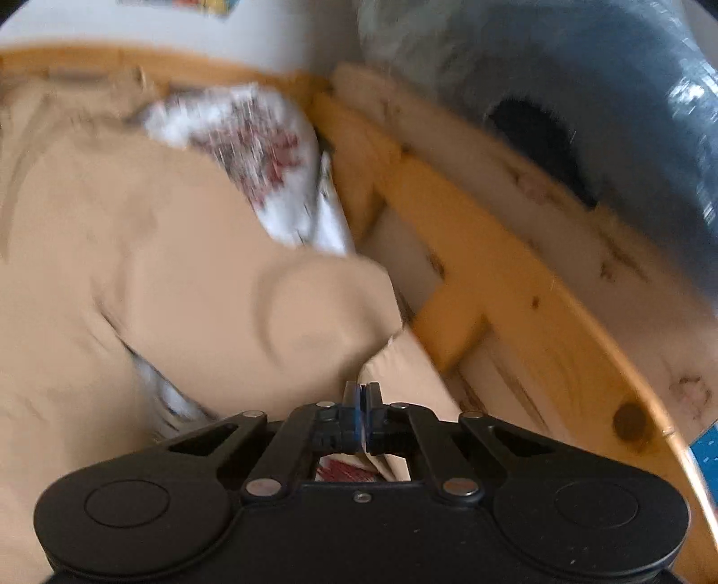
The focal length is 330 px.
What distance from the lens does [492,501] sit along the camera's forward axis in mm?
50

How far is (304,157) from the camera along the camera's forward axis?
1.308 ft

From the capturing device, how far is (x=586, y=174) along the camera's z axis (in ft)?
0.548

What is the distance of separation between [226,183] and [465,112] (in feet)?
0.786

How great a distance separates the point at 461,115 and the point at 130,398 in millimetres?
337

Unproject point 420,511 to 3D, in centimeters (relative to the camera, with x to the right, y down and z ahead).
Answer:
(1.0, 3.5, 5.0)

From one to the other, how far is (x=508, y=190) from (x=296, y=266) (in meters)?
0.191

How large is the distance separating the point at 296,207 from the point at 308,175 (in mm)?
58

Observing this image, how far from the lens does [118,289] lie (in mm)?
204

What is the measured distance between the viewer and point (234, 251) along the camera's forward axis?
27.7 centimetres

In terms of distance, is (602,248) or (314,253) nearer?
(602,248)

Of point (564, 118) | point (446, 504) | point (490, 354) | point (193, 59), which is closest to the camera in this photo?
point (446, 504)

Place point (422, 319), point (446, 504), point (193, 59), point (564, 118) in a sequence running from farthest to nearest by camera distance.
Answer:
point (193, 59) → point (422, 319) → point (564, 118) → point (446, 504)

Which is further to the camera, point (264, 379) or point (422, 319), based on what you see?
point (422, 319)

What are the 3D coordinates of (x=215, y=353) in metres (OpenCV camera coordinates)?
(-0.099, 0.029, 0.205)

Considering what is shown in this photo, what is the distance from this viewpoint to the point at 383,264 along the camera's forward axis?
36.3cm

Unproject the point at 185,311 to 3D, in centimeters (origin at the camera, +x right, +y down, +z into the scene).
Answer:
(-12.4, 0.1, 20.7)

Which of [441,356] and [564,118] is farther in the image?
[441,356]

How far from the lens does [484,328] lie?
0.814ft

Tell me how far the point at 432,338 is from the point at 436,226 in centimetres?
9.7

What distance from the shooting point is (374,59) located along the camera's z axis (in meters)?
0.369

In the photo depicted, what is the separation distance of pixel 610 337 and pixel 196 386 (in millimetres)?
257

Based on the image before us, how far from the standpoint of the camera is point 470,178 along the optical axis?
26.7 centimetres
